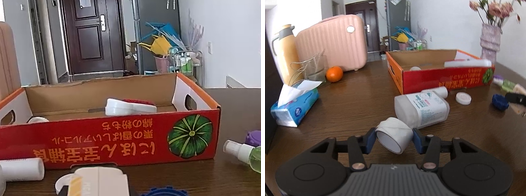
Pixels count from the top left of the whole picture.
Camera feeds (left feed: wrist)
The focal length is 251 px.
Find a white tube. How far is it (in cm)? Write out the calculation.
Position in the image: (23, 169)
Endpoints: (20, 159), (22, 181)
Span in pixels = √((22 − 20)² + (181 − 159)²) = 22 px
Real span ≈ 2.7 cm
Depth = focal length × real span ÷ span in pixels = 251 × 2.7 ÷ 22 = 30.8 cm
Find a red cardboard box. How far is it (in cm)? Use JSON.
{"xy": [97, 139], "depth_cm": 30.3}
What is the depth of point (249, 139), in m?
0.311
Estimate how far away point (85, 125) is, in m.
0.295
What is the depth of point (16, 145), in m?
0.315
